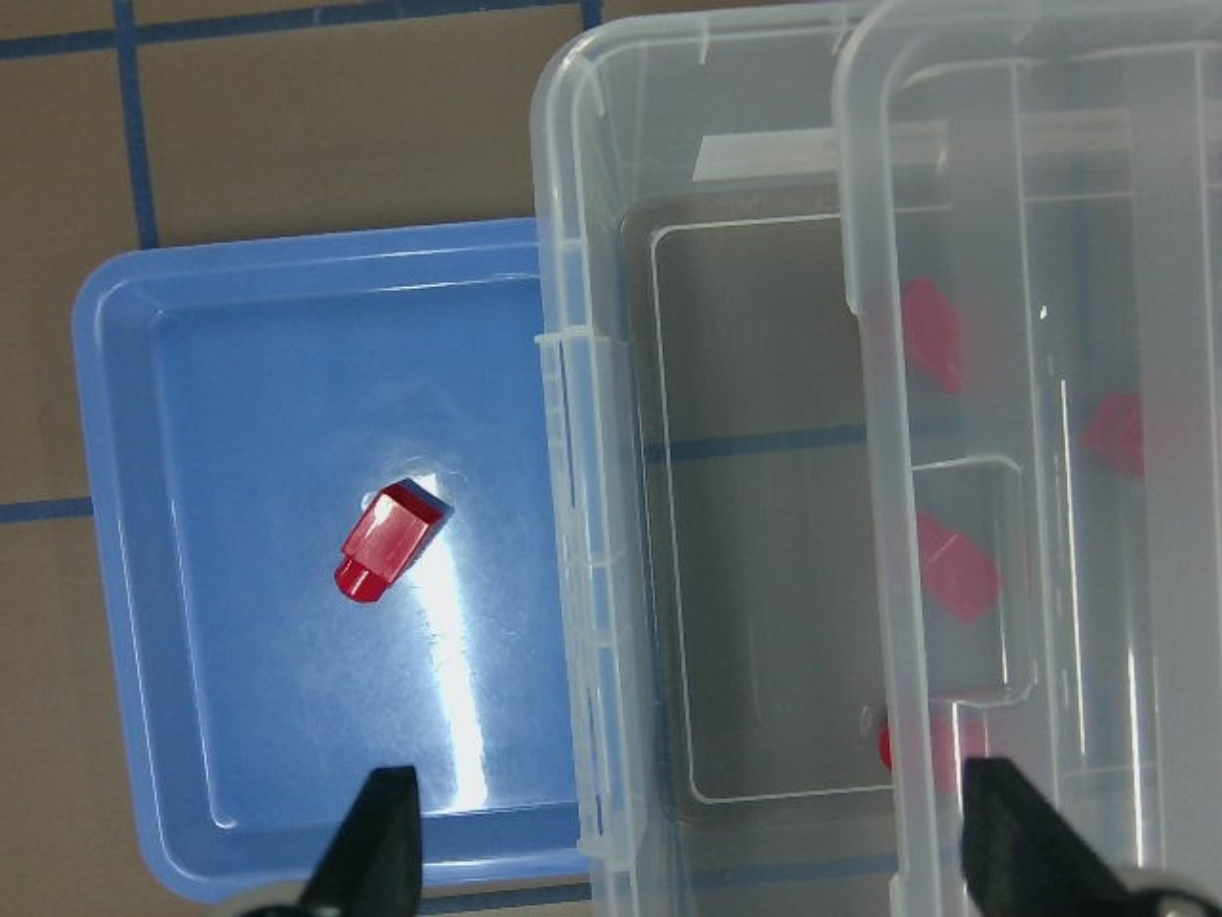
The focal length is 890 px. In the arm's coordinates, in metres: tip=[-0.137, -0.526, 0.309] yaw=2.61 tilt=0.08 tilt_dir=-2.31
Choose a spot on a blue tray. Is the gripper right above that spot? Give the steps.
Blue tray: pixel (209, 726)
Going straight down, the gripper lands at: (637, 556)
Error right in the image: about -0.230 m
Error up in the image: about -0.092 m
Image right, in the arm's axes = (cos(yaw), sin(yaw)) = (cos(2.61), sin(2.61)) = (-0.862, 0.507)
Image up, in the arm's axes = (-sin(yaw), cos(yaw)) = (-0.507, -0.862)
Move = error right * image right + error up * image up = -0.230 * (-0.862, 0.507) + (-0.092) * (-0.507, -0.862) = (0.245, -0.037) m
New position = tip + move = (-0.137, -0.526) + (0.245, -0.037) = (0.108, -0.563) m
Length of the move = sqrt(0.245^2 + (-0.037)^2) = 0.248 m
Lined up (within 0.02 m)? 0.248 >= 0.02, so no
